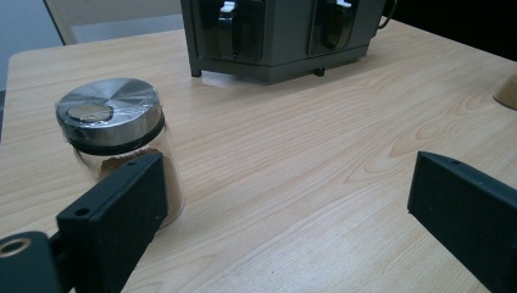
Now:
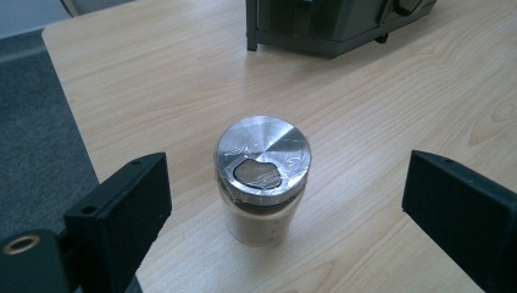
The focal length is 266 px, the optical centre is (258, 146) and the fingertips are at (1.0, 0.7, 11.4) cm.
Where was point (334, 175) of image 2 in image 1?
[242, 175]
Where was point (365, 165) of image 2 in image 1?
[276, 168]
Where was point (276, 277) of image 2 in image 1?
[144, 267]
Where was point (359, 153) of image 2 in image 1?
[273, 158]
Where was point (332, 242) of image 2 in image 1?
[219, 236]
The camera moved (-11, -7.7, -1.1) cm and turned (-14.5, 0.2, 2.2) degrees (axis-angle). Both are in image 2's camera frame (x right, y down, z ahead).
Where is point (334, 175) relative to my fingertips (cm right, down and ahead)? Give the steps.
Same point in image 1: (242, 175)
Lens distortion: small
Corrected for the turn = (242, 175) rotated by (14.5, -0.2, -2.2) degrees = (241, 108)
Parallax in x = 241 − 334 = -93 px
Pixels from centre = 241 − 258 = -17 px
Depth = (focal length × move right − pixels from centre × move ahead) / parallax = (266 × (-11) − (-17) × (-1.1)) / (-93) = (-2926 − 18.7) / (-93) = -2944.7 / (-93) = 31.7 cm
Right of the camera = (x − centre x) × depth / focal length = (334 − 258) × 31.7 / 266 = 9.1 cm
Down from the camera = (y − centre y) × depth / focal length = (175 − 146) × 31.7 / 266 = 3.5 cm
Offset = (right, down, depth) − fingertips = (9.1, 3.5, 31.7) − (1.0, 0.7, 11.4) = (8.1, 2.8, 20.3) cm
Would closing now pinch that exact spot? no
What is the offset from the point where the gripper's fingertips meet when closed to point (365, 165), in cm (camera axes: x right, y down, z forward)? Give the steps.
Same point in image 1: (276, 168)
Lens distortion: small
Corrected for the turn = (276, 168) rotated by (14.5, -0.2, -2.2) degrees = (275, 100)
Parallax in x = 275 − 365 = -90 px
Pixels from centre = 275 − 258 = 17 px
Depth = (focal length × move right − pixels from centre × move ahead) / parallax = (266 × (-11) − 17 × (-1.1)) / (-90) = (-2926 − (-18.7)) / (-90) = -2907.3 / (-90) = 32.3 cm
Right of the camera = (x − centre x) × depth / focal length = (365 − 258) × 32.3 / 266 = 13.0 cm
Down from the camera = (y − centre y) × depth / focal length = (165 − 146) × 32.3 / 266 = 2.3 cm
Offset = (right, down, depth) − fingertips = (13.0, 2.3, 32.3) − (1.0, 0.7, 11.4) = (12.0, 1.6, 20.9) cm
Would closing now pinch that exact spot? no
